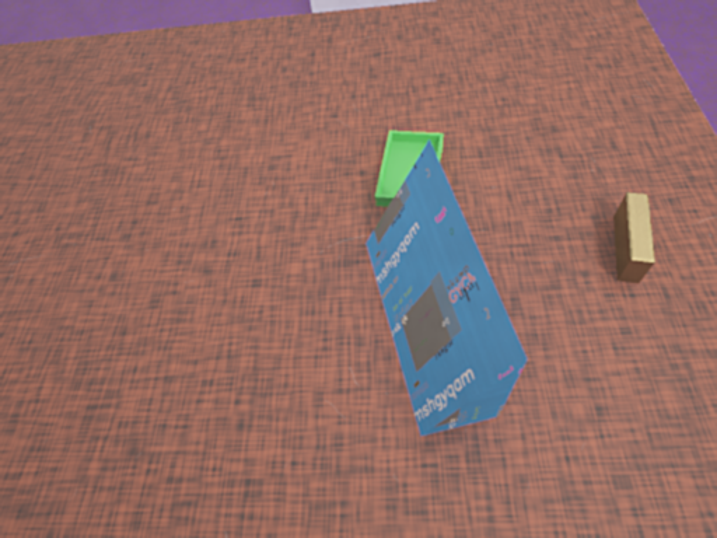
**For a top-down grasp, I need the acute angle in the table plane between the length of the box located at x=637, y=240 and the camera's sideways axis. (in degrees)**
77°

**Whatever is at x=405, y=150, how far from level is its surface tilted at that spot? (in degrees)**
0°

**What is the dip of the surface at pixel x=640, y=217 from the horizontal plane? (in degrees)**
0°

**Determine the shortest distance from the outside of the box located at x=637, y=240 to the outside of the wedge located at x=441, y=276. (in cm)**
9.8 cm

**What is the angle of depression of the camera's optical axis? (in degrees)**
57°

